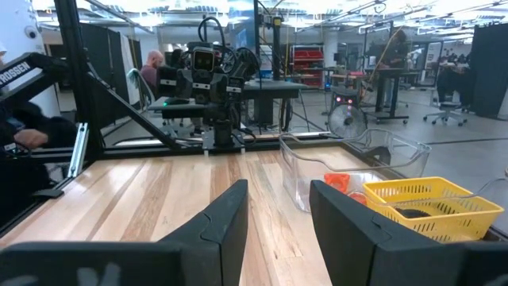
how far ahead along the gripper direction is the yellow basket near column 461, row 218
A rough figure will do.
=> approx. 19 centimetres
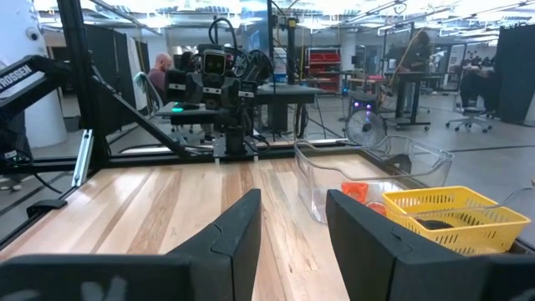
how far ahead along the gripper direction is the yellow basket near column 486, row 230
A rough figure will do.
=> approx. 19 centimetres
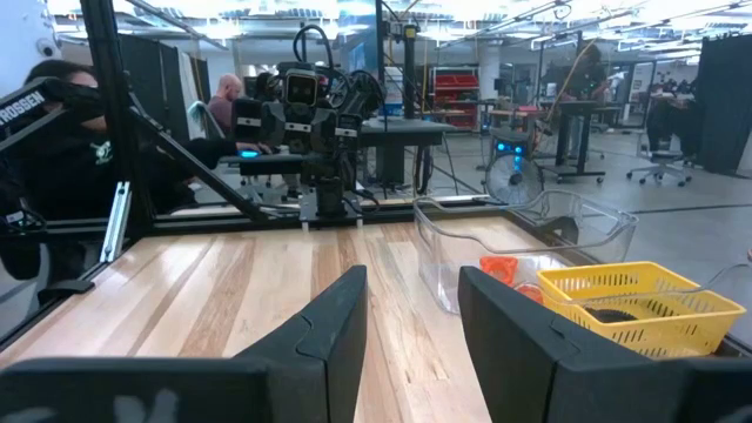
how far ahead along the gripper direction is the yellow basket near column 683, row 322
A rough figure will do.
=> approx. 19 centimetres
